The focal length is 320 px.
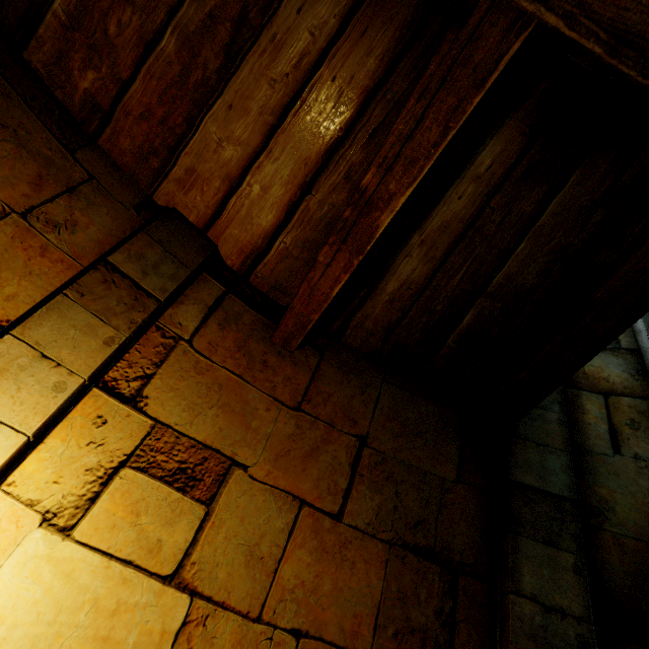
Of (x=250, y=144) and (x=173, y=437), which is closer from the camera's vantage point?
(x=250, y=144)

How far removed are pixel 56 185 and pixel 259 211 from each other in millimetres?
1418

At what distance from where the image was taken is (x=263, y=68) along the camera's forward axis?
1785 mm

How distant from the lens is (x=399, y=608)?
83.8 inches

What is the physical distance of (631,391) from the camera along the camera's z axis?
304cm

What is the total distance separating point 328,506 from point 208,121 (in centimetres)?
281

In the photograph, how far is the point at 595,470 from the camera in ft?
8.73

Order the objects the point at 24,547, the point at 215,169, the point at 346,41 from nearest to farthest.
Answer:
the point at 346,41 → the point at 24,547 → the point at 215,169

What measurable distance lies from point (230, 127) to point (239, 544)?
2.72 metres

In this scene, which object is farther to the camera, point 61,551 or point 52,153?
point 52,153

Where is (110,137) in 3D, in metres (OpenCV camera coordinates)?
(-1.64, -1.43, 2.48)

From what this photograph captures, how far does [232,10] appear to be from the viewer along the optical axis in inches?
64.8

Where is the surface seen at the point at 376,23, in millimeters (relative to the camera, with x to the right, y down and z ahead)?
(240, -1384, 1493)

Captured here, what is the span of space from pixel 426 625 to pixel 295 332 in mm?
2182

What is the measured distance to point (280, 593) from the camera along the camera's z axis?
6.77ft

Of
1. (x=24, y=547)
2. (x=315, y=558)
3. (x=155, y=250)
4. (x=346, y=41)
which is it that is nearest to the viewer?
(x=346, y=41)

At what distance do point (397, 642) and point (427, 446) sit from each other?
130 centimetres

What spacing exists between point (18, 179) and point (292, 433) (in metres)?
2.60

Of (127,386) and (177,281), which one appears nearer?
(127,386)

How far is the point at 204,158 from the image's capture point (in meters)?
2.33

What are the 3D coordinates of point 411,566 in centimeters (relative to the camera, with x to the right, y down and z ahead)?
(61, 170, 228)

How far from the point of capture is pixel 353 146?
1.91m

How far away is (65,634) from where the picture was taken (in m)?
1.65
